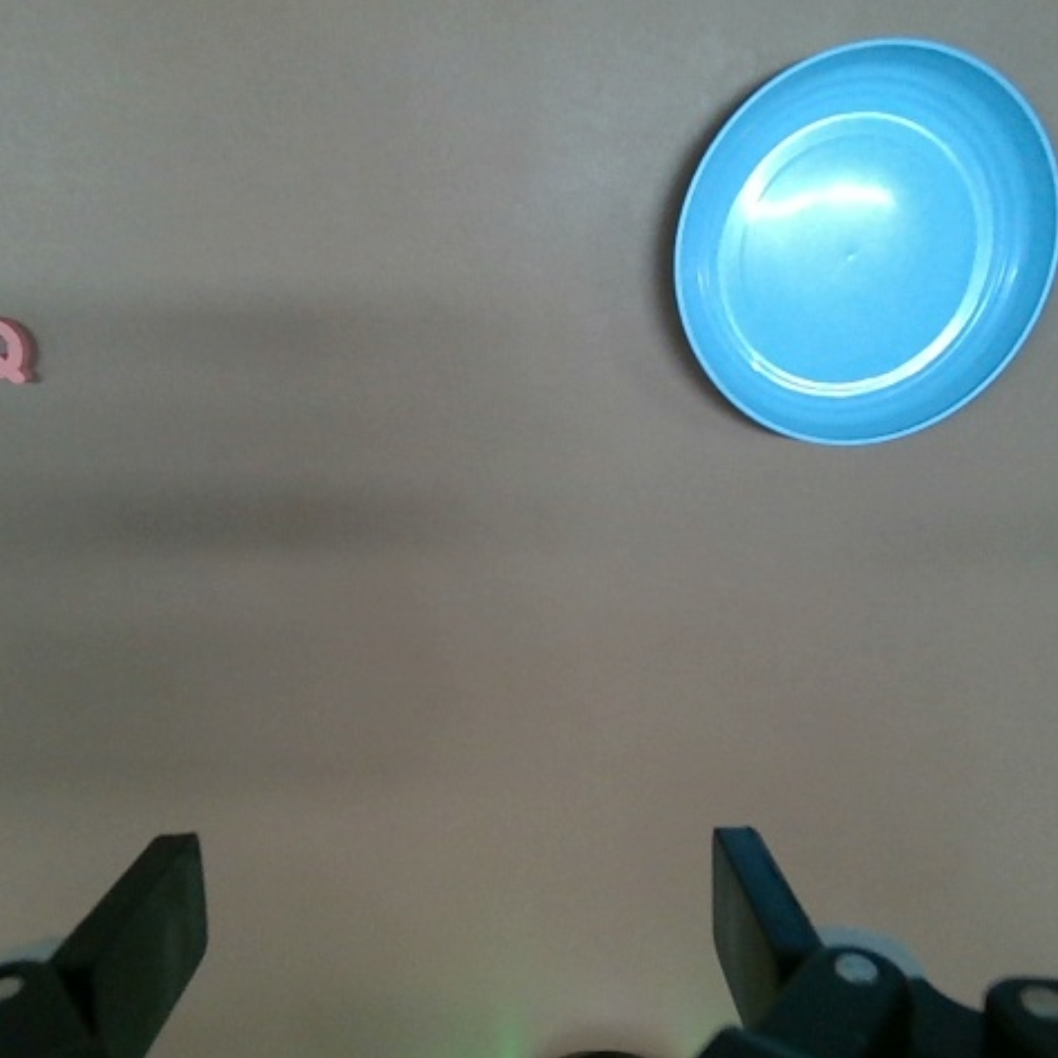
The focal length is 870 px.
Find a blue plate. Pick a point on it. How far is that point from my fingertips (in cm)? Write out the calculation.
Where the fingertips would meet: pixel (460, 842), depth ≈ 16.4 cm
Blue plate: pixel (873, 231), depth ≈ 45.2 cm
Forward = object depth - fingertip depth = 45.2 - 16.4 = 28.8 cm
Right of the fingertips ≈ 19.8 cm
Down from the fingertips ≈ -21.5 cm
Distance = sqrt(forward^2 + right^2 + down^2) = sqrt(28.8^2 + 19.8^2 + (-21.5)^2) = 41.0 cm
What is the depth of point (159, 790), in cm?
55.8
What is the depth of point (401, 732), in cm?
54.7
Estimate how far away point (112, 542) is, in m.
0.503
